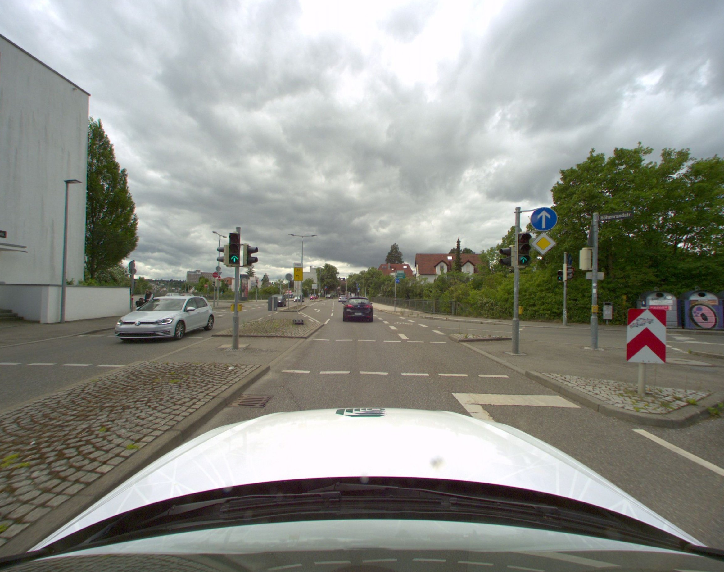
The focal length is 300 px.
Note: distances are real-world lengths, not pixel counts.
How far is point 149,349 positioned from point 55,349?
2397mm

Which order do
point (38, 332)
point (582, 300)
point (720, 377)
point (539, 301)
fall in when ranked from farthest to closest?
1. point (539, 301)
2. point (582, 300)
3. point (38, 332)
4. point (720, 377)

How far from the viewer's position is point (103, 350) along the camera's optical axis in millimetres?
7782

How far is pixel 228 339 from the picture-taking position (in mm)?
9551

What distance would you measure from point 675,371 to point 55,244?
2393 cm

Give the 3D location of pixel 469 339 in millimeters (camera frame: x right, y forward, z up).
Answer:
(3511, 9880, -1735)

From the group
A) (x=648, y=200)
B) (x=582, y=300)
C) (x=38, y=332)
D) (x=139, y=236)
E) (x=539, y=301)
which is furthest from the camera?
(x=139, y=236)

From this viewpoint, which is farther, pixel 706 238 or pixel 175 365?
pixel 706 238

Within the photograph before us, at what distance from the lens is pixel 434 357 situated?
7.27 meters

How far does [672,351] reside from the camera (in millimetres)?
8088

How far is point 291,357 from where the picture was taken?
7.24m

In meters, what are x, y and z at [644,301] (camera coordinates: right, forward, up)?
(12.72, 13.81, -0.72)

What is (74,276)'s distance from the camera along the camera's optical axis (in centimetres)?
1604

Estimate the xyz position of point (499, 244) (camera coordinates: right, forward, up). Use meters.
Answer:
(24.22, 53.95, 7.17)

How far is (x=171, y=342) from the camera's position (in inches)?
356

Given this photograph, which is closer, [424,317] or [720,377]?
[720,377]

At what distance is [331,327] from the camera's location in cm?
1387

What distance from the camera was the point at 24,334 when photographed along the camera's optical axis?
9.86m

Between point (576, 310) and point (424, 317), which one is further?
point (424, 317)

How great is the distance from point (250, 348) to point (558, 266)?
16.6 m

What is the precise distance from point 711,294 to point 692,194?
4.80 m

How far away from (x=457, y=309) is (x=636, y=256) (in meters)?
10.0

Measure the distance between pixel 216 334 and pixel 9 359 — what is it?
15.3 ft
